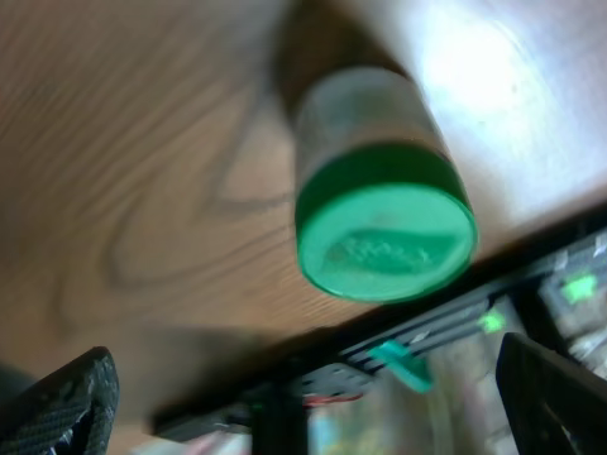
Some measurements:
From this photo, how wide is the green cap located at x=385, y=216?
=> Approximately 59 mm.
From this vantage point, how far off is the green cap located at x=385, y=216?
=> Approximately 135 mm.
